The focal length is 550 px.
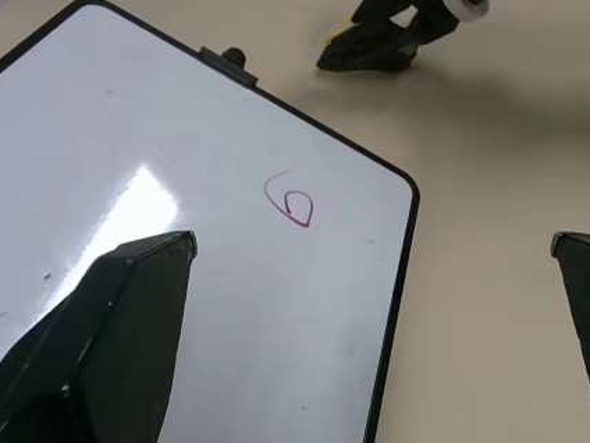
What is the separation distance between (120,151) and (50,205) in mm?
43

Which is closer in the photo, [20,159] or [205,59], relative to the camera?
[20,159]

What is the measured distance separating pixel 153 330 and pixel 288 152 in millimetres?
229

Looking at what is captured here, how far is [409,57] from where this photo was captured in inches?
16.32

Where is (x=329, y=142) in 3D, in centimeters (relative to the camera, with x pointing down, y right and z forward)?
(-4.7, 2.1, 32.4)

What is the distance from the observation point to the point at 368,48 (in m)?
0.415

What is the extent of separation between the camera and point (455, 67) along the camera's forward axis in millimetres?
402

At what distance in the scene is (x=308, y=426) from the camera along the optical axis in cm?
22.1

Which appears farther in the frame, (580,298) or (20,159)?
(20,159)

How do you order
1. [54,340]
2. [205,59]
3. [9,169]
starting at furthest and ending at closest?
[205,59] > [9,169] > [54,340]

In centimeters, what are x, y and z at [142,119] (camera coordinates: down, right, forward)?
(-4.9, -7.3, 26.7)

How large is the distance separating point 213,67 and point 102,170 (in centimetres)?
10.5

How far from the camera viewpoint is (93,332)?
0.066 meters

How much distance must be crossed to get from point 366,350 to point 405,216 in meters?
0.088

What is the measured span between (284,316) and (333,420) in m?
0.050

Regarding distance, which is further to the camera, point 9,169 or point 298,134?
point 298,134

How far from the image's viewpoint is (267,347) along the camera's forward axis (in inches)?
9.39

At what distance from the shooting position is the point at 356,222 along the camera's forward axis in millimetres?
292

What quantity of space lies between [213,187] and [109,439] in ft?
0.669

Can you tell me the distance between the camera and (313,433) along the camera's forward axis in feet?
0.719

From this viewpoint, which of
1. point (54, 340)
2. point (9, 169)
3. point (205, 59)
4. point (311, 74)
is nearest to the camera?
point (54, 340)

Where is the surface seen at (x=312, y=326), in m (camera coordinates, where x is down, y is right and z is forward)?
(0.047, 0.008, 0.249)

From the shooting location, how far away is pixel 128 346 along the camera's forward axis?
0.237 ft
